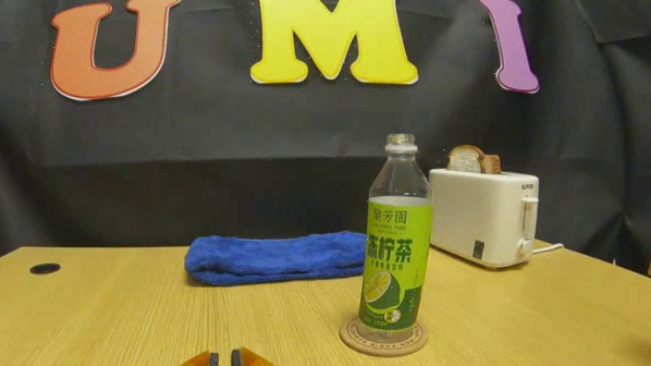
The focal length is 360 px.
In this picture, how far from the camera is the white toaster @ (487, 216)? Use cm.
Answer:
Looks like 50.7 centimetres.
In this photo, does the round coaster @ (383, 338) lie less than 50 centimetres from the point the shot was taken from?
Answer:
Yes.
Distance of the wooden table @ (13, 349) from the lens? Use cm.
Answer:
About 18.4 centimetres.
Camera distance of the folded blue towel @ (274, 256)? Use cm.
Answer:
Roughly 49.7 centimetres.
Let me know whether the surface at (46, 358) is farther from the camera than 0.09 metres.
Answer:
Yes.
